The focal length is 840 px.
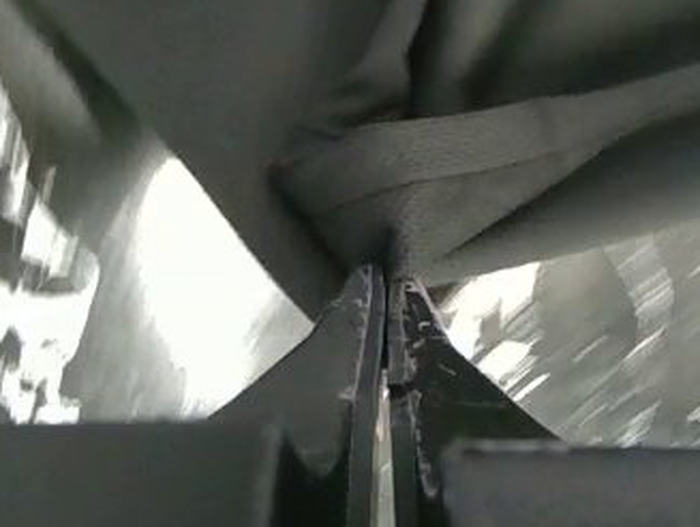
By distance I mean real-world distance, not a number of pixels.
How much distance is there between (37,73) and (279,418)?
0.474 ft

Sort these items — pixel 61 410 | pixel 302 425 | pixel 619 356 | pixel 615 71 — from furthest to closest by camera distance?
1. pixel 619 356
2. pixel 615 71
3. pixel 61 410
4. pixel 302 425

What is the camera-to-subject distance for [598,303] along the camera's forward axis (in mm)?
292

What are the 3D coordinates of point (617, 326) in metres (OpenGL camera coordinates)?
(0.097, -0.023, -0.298)

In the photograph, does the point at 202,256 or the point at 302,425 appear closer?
the point at 302,425

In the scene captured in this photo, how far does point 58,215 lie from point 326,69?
76mm

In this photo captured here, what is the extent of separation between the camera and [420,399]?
0.301 feet

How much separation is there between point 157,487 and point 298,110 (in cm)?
17.9

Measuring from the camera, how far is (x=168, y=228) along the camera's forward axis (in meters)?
0.223

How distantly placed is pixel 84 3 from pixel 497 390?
0.488ft

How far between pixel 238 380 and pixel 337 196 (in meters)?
0.072

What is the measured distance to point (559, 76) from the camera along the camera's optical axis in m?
0.236

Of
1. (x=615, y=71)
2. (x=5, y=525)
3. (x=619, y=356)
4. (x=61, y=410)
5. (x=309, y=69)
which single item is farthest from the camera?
(x=619, y=356)

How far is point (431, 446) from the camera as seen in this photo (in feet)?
0.254

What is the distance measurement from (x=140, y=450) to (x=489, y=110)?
17.7cm

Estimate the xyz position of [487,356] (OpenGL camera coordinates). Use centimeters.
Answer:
(4.6, -3.1, -27.9)

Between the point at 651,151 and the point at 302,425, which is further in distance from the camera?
the point at 651,151

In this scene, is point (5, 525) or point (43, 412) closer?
point (5, 525)

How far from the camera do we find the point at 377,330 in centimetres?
11.8

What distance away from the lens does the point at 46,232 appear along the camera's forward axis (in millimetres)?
211

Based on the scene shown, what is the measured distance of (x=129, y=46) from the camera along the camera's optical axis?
200 millimetres

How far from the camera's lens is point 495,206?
0.206 m

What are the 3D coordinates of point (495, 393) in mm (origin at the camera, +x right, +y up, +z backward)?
(17, -15, -95)
